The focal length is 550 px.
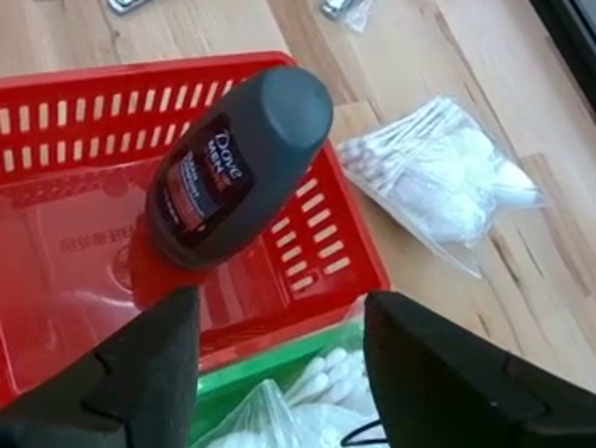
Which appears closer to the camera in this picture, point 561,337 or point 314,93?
point 314,93

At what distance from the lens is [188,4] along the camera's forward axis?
29.4 cm

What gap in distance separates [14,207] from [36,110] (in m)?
0.048

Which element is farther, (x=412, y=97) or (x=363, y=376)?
(x=412, y=97)

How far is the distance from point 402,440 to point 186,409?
35mm

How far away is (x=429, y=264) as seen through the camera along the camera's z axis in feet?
0.996

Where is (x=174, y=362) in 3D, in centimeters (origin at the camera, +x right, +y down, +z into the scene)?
(-1.8, 2.0, 7.8)

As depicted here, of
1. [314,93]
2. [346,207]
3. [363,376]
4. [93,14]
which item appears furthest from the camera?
[93,14]

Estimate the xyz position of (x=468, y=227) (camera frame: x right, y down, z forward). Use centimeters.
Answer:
(8.1, 0.1, 27.8)

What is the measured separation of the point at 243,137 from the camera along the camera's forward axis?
0.530 ft

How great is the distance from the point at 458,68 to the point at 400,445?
32.3 centimetres

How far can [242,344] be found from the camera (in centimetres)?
18.2

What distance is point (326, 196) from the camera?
0.227 metres

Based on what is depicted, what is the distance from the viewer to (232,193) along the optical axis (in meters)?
0.173

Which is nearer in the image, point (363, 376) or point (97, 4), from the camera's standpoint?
point (363, 376)

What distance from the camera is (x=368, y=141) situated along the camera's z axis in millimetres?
290

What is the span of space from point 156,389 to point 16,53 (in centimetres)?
23.0

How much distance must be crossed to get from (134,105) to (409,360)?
16.8cm

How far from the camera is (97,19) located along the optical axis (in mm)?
266

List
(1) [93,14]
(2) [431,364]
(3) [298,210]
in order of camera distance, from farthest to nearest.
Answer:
(1) [93,14] → (3) [298,210] → (2) [431,364]

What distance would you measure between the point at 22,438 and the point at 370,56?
333 mm

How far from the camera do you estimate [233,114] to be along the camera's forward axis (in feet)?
0.536

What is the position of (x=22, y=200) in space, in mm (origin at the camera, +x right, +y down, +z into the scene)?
(-116, -10, 218)
